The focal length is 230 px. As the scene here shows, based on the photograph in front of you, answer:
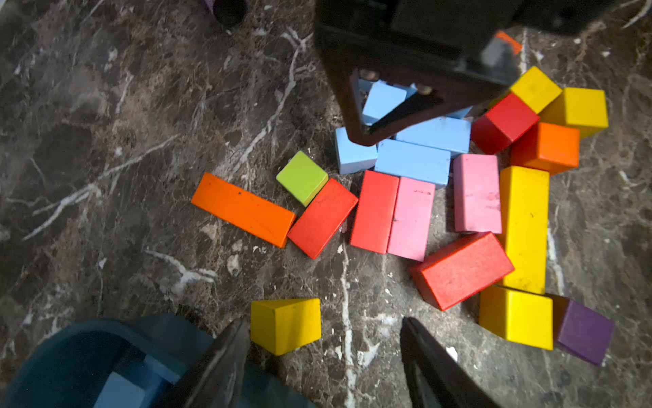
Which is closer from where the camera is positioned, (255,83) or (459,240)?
(459,240)

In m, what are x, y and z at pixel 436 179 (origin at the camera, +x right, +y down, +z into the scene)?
(0.095, -0.014, 0.188)

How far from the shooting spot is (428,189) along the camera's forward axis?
0.187 metres

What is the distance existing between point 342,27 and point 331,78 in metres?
0.023

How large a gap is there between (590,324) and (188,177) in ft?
1.064

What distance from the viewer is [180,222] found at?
0.690 feet

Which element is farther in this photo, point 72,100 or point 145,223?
point 72,100

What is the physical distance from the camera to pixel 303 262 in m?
0.197

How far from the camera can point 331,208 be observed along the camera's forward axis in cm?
18.9

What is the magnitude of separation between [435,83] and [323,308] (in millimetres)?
169

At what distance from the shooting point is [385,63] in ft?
0.243

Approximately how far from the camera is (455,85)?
77mm

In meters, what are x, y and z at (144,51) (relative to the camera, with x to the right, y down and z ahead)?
(-0.192, -0.150, 0.250)

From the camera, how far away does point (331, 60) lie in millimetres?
78

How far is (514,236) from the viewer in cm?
17.5

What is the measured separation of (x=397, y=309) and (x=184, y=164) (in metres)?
0.228

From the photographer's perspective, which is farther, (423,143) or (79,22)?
(79,22)

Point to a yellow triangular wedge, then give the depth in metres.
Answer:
(286, 324), 0.166 metres
